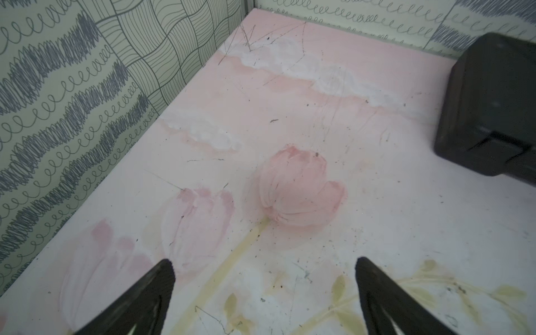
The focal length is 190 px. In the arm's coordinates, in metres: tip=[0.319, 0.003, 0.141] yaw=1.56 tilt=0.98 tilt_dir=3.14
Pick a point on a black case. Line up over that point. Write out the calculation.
Black case: pixel (486, 134)
Where the gripper would land: (266, 273)
Offset right in the picture ≈ 0.237 m
Offset up in the picture ≈ 0.119 m
Picture right, in the arm's axes = (cos(yaw), sin(yaw)) = (cos(1.56), sin(1.56)) = (0.011, 1.000)
Picture up, in the arm's axes = (-sin(yaw), cos(yaw)) = (-1.000, 0.011)
Move = offset right × picture right + offset up × picture up = 0.237 × (0.011, 1.000) + 0.119 × (-1.000, 0.011) = (-0.116, 0.238) m
New position = tip + move = (0.319, 0.003) + (-0.116, 0.238) = (0.203, 0.241) m
Length of the move = √((-0.116)² + 0.238²) = 0.265 m
Lined up already (within 0.02 m)? 0.265 ≥ 0.02, so no
